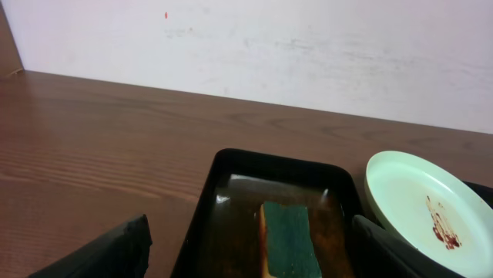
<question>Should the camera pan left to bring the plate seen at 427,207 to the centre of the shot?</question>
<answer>no</answer>
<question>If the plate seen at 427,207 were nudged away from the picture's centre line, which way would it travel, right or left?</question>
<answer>right</answer>
